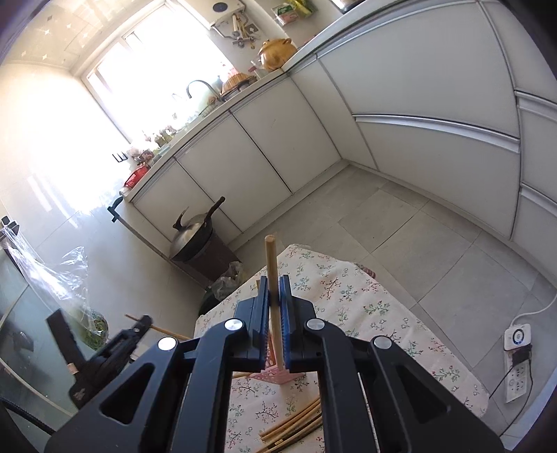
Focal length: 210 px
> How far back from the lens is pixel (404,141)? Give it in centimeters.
around 61.9 centimeters
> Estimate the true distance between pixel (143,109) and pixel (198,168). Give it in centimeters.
around 98.4 centimeters
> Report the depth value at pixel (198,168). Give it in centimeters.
around 112.8 centimeters
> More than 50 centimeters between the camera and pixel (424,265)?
yep
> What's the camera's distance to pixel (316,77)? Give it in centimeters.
around 79.4 centimeters
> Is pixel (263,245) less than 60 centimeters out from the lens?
nope
